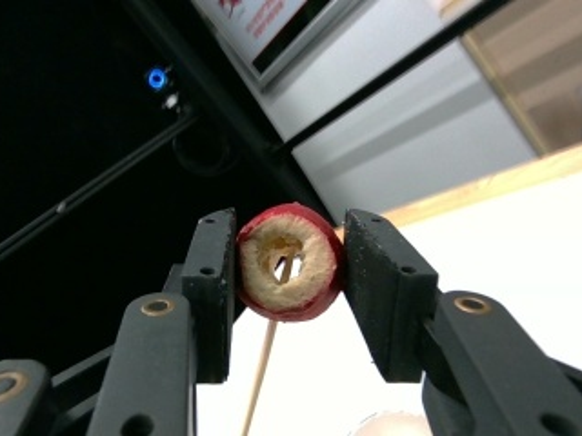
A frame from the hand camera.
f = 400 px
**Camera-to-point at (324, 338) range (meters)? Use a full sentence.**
Seen from the camera, the point at (324, 338) lies at a depth of 0.39m.

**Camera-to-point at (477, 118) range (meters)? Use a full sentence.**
Seen from the camera, the point at (477, 118) lies at a depth of 1.44m.

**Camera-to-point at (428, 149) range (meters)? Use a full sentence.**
Seen from the camera, the point at (428, 149) lies at a depth of 1.58m.

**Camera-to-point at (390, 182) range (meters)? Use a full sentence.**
Seen from the camera, the point at (390, 182) lies at a depth of 1.74m.

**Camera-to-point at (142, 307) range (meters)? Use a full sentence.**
Seen from the camera, the point at (142, 307) lies at a depth of 0.06m.

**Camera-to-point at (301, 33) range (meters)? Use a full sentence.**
Seen from the camera, the point at (301, 33) lies at a depth of 1.55m.

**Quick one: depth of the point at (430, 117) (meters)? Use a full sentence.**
The distance from the camera to the point at (430, 117) is 1.51m.

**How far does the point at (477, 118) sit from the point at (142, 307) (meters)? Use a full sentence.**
The distance of the point at (142, 307) from the point at (477, 118) is about 1.57m.

